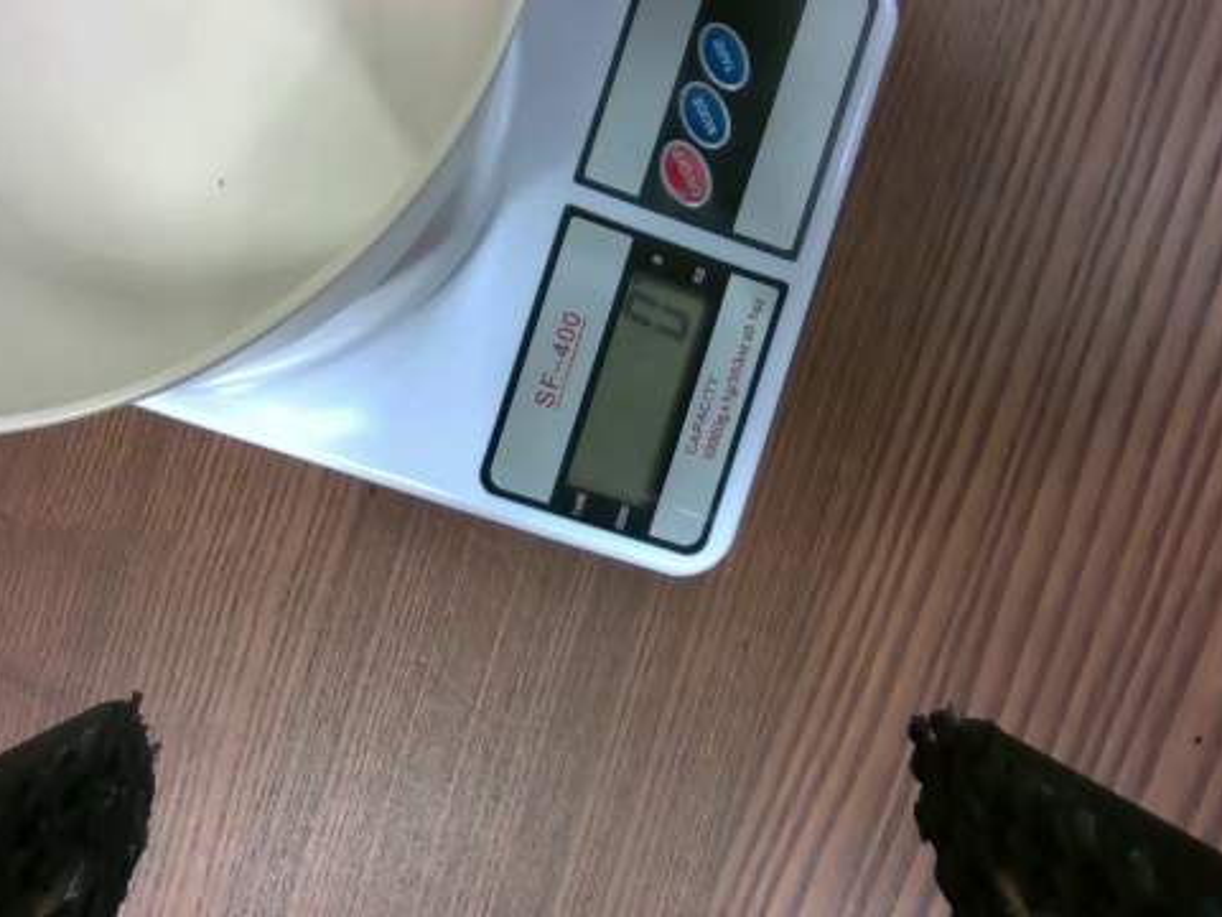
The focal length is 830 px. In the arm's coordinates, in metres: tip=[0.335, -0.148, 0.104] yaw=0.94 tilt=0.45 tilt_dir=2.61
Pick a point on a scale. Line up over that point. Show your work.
Scale: at (543, 383)
Spot straight below the gripper: (573, 589)
Error right in the image ≈ -0.007 m
Error up in the image ≈ 0.050 m
Image right, in the arm's axes = (cos(yaw), sin(yaw)) = (cos(0.94), sin(0.94)) = (0.590, 0.808)
Image up, in the arm's axes = (-sin(yaw), cos(yaw)) = (-0.808, 0.590)
Move = error right × image right + error up × image up = -0.007 × (0.590, 0.808) + 0.050 × (-0.808, 0.590) = (-0.045, 0.024) m
New position = tip + move = (0.335, -0.148) + (-0.045, 0.024) = (0.290, -0.124) m
Distance to move = √((-0.045)² + 0.024²) = 0.051 m
Lined up before the move (within 0.02 m)? 0.051 ≥ 0.02, so no
